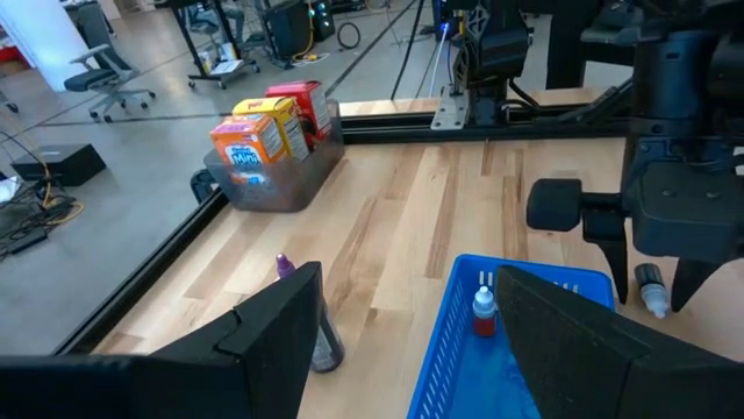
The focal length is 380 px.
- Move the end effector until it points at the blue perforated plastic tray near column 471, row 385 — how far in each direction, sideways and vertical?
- 6.2 cm right, 16.4 cm down.
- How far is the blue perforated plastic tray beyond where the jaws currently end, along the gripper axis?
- ~12.6 cm.
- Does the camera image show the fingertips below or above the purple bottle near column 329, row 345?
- Above.
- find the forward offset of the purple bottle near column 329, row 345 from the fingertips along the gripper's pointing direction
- ~14.9 cm.
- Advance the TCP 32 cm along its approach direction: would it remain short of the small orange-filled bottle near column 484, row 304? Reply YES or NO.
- NO.
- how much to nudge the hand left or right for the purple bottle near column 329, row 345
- 4.7 cm left.
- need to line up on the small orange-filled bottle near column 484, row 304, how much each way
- 7.4 cm right, 11.1 cm down.
